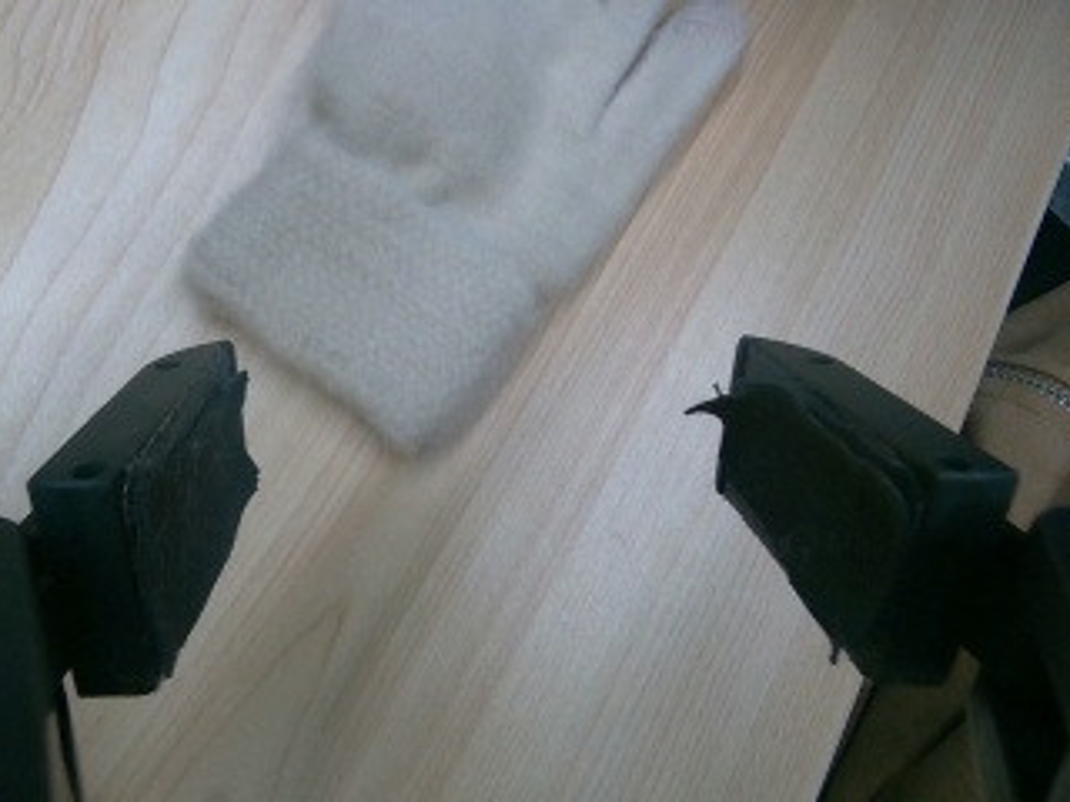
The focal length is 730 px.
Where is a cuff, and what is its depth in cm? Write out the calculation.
Pixel: (399, 309)
Edge pixels: (241, 192), (496, 387)
Size in pixels = √((496 − 241)² + (387 − 192)²) = 321 px
Actual size ≈ 7.7 cm
Distance = focal length × actual size / size in pixels = 730 × 7.7 / 321 = 17.5 cm
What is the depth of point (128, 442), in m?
0.08
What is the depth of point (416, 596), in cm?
17.2
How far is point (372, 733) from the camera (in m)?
0.16
